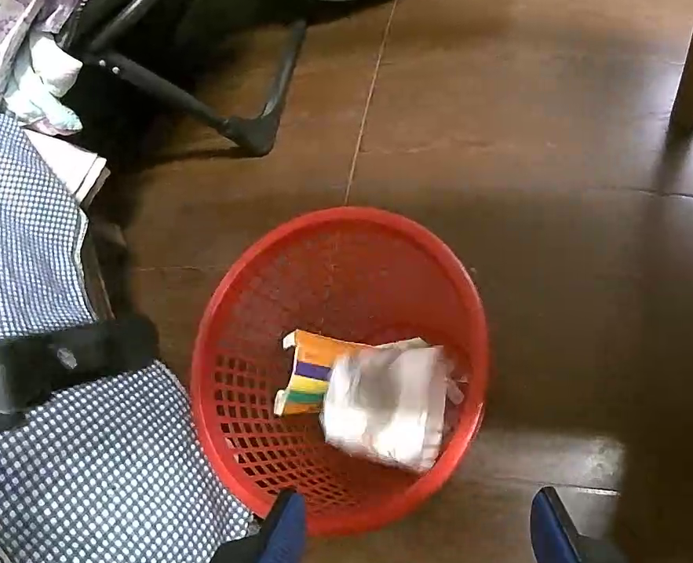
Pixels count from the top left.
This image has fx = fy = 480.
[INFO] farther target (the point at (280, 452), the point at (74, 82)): point at (74, 82)
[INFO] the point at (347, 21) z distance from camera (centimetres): 67.2
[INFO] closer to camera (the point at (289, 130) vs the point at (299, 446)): point at (299, 446)
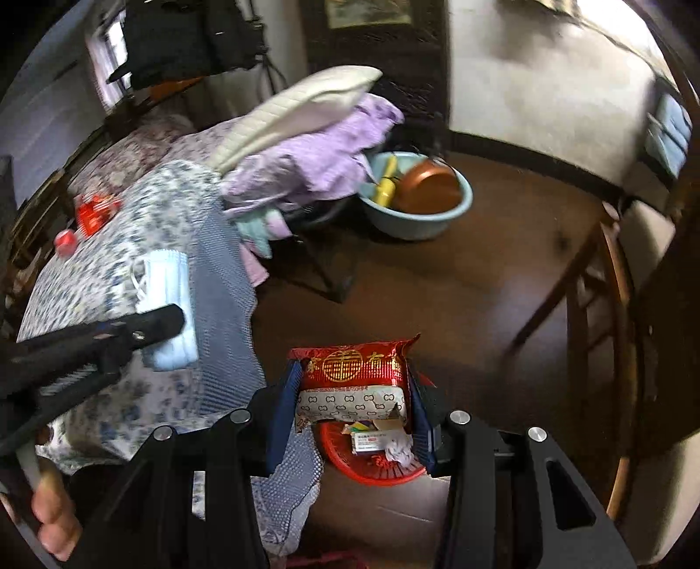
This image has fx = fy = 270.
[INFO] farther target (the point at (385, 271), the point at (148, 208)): point at (385, 271)
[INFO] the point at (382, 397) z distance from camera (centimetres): 9.5
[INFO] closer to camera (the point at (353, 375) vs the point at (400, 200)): point at (353, 375)
